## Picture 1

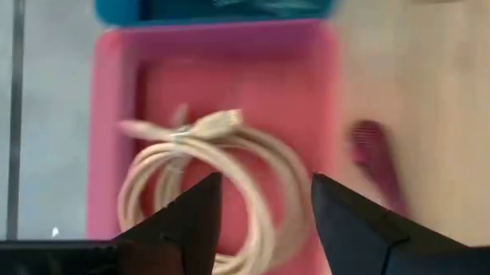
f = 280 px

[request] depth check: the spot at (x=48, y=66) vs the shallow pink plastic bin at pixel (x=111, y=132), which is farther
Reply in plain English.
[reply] Comparing the shallow pink plastic bin at pixel (x=111, y=132) and the spot at (x=48, y=66), the more distant object is the spot at (x=48, y=66).
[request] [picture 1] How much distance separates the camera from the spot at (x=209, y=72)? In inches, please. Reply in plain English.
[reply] The distance between the camera and the spot at (x=209, y=72) comes out to 10.1 inches.
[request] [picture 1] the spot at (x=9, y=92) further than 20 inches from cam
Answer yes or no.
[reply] no
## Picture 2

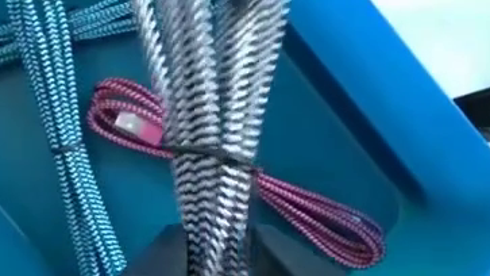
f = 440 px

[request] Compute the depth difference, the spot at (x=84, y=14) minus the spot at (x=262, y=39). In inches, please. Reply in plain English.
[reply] Relative to the camera, the spot at (x=84, y=14) is deeper than the spot at (x=262, y=39) by 4.1 inches.
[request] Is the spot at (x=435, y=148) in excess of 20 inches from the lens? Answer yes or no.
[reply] no
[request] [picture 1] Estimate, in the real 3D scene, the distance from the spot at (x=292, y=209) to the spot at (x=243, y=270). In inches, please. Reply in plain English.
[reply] The real-world distance between the spot at (x=292, y=209) and the spot at (x=243, y=270) is approximately 2.4 inches.
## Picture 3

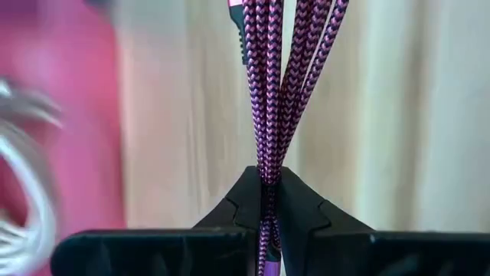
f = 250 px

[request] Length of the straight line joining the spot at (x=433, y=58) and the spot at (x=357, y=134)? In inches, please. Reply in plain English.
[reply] The spot at (x=357, y=134) lies at a distance from the spot at (x=433, y=58) of about 2.9 inches.
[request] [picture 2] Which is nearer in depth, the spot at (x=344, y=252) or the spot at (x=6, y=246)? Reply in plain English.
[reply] Between the spot at (x=6, y=246) and the spot at (x=344, y=252), the nearer to the camera turns out to be the spot at (x=6, y=246).
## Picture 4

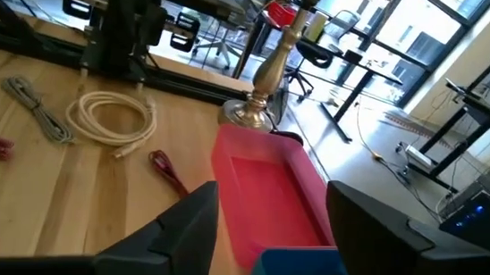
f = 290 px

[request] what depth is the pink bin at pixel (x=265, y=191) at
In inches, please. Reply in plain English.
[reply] The pink bin at pixel (x=265, y=191) has a depth from the camera of 21.3 inches.
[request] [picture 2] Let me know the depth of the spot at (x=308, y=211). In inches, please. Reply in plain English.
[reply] The camera depth at the spot at (x=308, y=211) is 8.8 inches.
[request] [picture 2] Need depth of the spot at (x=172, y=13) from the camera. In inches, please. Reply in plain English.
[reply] The distance from the camera to the spot at (x=172, y=13) is 4.0 inches.
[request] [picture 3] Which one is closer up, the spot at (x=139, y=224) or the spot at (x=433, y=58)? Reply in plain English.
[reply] Of the spot at (x=433, y=58) and the spot at (x=139, y=224), the one nearer the lens is the spot at (x=433, y=58).
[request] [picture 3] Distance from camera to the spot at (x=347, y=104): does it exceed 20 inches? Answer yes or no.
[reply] no
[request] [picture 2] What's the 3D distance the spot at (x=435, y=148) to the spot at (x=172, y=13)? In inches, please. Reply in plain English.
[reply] The spot at (x=435, y=148) and the spot at (x=172, y=13) sit about 6.3 inches from each other.
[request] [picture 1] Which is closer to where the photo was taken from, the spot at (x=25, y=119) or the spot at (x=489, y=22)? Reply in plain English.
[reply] In the depth comparison of the spot at (x=25, y=119) and the spot at (x=489, y=22), the closer one is the spot at (x=489, y=22).
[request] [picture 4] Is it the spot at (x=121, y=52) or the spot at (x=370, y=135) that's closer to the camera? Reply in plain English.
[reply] Between the spot at (x=121, y=52) and the spot at (x=370, y=135), the one more in the foreground is the spot at (x=121, y=52).
